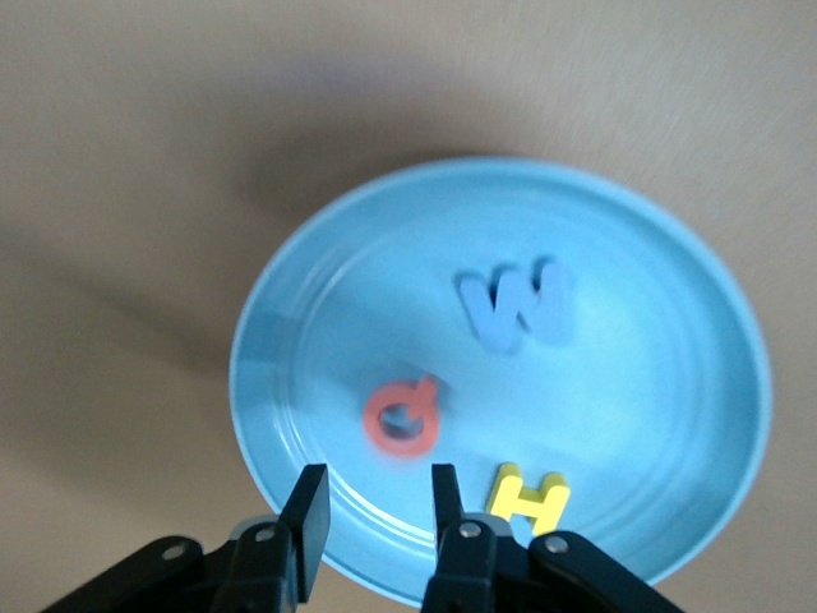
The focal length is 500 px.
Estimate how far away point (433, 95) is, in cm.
16.7
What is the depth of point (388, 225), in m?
0.17
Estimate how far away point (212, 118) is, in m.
0.18
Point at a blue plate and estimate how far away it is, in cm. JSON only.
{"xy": [714, 321], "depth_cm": 16.4}
